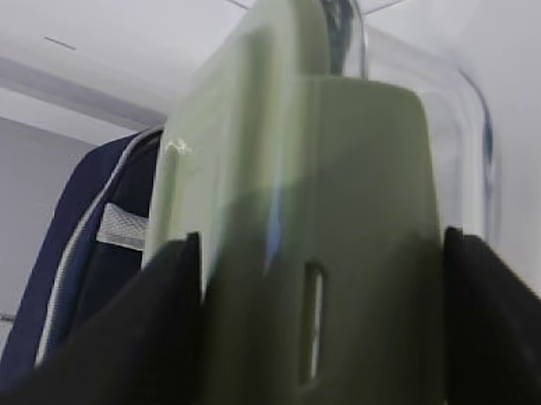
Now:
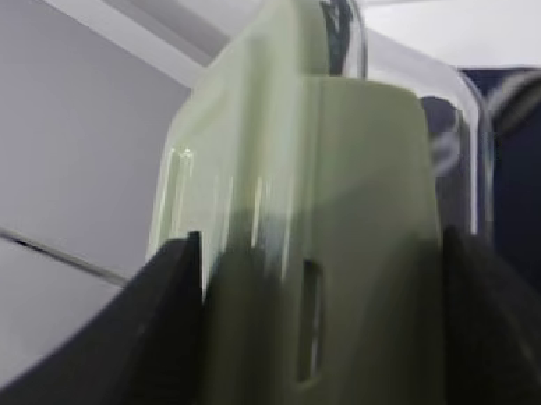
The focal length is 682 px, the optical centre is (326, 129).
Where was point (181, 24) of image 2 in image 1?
[118, 106]
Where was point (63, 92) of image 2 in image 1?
[34, 184]
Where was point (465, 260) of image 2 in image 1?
on the gripper
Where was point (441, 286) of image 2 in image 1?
on the gripper
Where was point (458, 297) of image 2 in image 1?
on the gripper
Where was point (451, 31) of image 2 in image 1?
hidden
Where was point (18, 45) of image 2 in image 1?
out of view
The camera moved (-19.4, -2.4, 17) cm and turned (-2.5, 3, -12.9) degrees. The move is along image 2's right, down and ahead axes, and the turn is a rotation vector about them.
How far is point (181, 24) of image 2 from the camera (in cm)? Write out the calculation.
Match in image 1: (118, 106)
Lens distortion: small
Without the rotation = (118, 106) rotated by (2.5, -3, 12.9) degrees = (92, 25)
Disparity in x = 92 - 181 = -89 px
Pixels from centre = 92 - 326 = -234 px
Depth = (focal length * move right - pixels from centre * move ahead) / disparity = (682 * (-19.4) - (-234) * 17) / (-89) = (-13230.8 - (-3978)) / (-89) = -9252.8 / (-89) = 104.0 cm
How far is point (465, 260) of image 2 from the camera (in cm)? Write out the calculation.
Match in image 1: it moves with the camera, so can't triangulate
Depth by eye ≈ 10.3 cm
